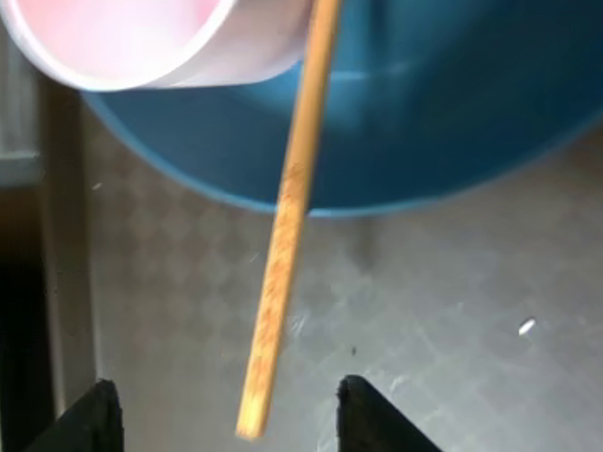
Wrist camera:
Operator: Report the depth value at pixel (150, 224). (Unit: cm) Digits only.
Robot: 22.8
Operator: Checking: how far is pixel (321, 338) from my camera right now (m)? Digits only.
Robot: 0.209
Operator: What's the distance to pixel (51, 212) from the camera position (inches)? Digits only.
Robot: 9.0
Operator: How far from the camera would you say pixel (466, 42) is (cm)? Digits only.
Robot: 17.7
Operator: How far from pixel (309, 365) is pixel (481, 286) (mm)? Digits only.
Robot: 69
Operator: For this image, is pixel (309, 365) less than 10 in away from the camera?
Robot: Yep.
